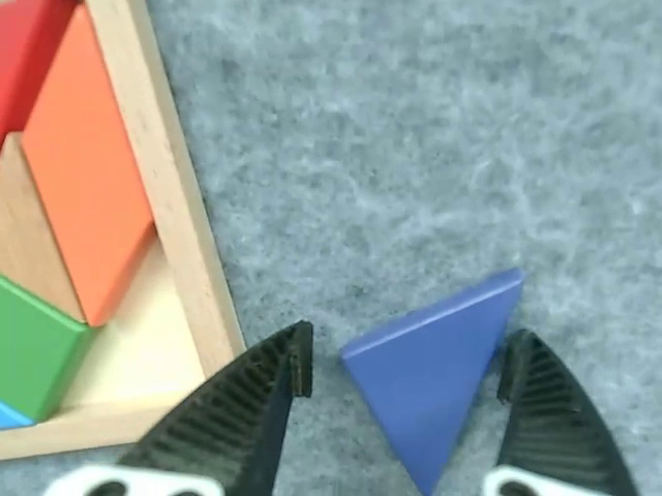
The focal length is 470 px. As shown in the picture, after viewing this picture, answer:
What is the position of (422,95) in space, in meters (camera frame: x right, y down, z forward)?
(0.018, -0.035, 0.108)

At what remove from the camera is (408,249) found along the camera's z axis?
4.59 inches

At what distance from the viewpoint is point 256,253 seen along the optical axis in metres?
0.122

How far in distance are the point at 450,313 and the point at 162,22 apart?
0.098 m

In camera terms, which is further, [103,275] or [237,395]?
[103,275]

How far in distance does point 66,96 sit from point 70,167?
1.7 centimetres

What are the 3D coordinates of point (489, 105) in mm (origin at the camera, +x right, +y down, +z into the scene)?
(33, -33, 107)

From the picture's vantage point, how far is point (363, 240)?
117mm

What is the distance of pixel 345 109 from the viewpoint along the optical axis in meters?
0.111

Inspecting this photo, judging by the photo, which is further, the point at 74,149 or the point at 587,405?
the point at 74,149

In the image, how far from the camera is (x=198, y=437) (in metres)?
0.084

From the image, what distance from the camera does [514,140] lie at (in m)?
0.108

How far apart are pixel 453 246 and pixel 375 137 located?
33 millimetres

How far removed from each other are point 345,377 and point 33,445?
3.70 inches

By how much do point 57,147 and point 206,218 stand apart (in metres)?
0.039

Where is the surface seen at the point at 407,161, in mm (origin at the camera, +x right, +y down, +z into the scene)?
(15, -21, 112)

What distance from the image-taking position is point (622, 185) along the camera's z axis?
0.107 m

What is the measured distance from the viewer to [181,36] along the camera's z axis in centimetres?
11.2

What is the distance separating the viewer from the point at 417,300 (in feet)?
0.391

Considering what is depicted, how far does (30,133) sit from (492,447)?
0.142 meters
